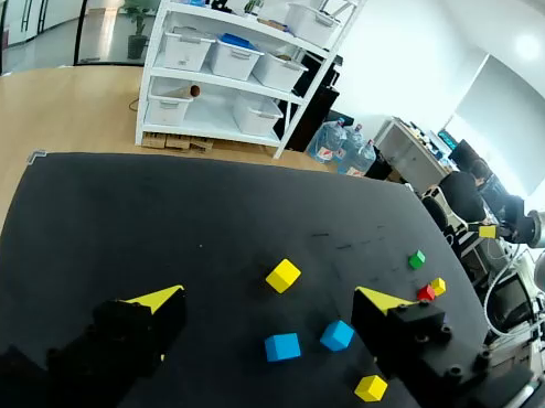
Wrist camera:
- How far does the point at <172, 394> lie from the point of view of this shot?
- 16.2 centimetres
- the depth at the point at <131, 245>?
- 25.5 centimetres
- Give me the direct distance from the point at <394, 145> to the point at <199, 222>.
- 309.1 centimetres
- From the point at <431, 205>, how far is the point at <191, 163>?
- 163.9 centimetres
